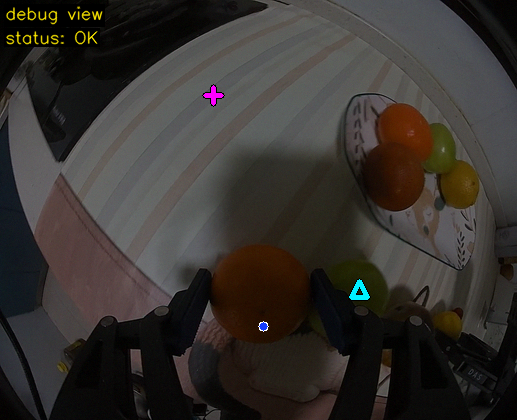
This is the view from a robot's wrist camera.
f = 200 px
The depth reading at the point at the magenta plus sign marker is 16.6 cm.
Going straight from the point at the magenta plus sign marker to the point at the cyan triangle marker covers 20.7 cm.
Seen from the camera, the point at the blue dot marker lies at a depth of 9.5 cm.
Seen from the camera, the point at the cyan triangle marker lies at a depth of 10.5 cm.
